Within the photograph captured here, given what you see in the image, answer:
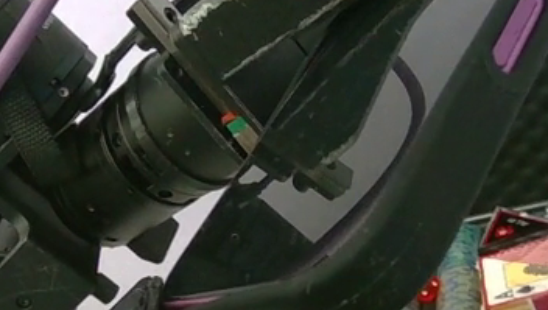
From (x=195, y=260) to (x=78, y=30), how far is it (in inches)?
21.31

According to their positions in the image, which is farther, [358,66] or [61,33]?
[61,33]

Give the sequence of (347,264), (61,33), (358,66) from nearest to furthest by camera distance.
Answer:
(347,264)
(358,66)
(61,33)

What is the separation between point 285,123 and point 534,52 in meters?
0.092

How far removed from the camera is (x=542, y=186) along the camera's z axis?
0.629 meters

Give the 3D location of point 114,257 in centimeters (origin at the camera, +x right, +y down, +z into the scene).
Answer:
(-16.8, 10.8, 69.2)

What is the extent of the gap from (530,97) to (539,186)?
0.086m

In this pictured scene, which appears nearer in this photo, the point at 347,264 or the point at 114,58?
the point at 347,264

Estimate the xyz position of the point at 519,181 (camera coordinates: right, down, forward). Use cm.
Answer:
(22.6, 2.6, 64.0)

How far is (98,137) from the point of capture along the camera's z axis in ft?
0.849

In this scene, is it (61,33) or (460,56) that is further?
(61,33)

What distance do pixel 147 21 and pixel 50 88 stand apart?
70 millimetres

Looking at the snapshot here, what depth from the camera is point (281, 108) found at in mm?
191

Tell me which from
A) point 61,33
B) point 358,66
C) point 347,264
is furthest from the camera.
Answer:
point 61,33

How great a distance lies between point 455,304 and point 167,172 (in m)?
0.335

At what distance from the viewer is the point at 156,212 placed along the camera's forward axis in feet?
0.881

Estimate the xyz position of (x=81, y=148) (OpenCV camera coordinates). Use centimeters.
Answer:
(-7.6, -0.2, 26.3)

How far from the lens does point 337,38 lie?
183 millimetres

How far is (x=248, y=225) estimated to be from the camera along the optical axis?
0.141m

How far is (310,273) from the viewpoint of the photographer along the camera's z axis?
89mm

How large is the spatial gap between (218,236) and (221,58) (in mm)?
66

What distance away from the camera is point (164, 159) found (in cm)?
24.5

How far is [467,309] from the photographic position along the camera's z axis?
1.643 ft
